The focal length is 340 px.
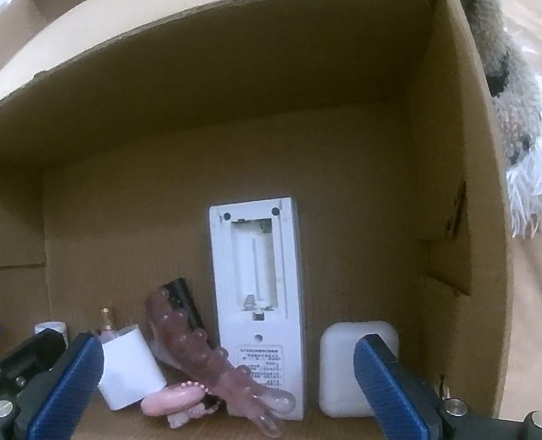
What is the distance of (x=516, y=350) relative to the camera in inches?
5.95

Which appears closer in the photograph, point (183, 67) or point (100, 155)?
point (183, 67)

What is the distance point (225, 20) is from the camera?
0.100 m

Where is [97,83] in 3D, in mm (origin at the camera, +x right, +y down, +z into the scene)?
(-74, -62, 127)

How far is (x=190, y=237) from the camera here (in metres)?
0.201

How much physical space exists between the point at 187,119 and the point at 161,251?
8.4 cm

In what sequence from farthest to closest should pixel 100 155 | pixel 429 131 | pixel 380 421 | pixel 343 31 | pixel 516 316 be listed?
pixel 100 155, pixel 516 316, pixel 429 131, pixel 343 31, pixel 380 421

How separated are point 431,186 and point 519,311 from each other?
0.105 metres

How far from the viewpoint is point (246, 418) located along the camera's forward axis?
0.552 ft

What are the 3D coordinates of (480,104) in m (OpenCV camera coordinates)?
(0.059, -0.033, 0.077)

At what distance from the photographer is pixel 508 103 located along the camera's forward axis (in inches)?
6.70

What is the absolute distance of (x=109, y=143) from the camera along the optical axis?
0.673ft

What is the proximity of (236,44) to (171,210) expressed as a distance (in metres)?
0.119

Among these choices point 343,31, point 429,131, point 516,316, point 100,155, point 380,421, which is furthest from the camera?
point 100,155

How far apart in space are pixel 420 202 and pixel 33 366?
0.205 m

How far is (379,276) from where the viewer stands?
0.172 metres

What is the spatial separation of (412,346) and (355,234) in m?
0.069

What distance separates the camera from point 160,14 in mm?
98

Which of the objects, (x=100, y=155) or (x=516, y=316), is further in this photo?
(x=100, y=155)

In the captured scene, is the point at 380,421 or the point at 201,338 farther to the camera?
the point at 201,338

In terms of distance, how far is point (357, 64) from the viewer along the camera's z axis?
13.5 centimetres

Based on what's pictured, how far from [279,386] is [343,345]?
0.040m

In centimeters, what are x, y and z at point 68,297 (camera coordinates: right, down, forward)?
(-15.6, 5.8, 22.4)
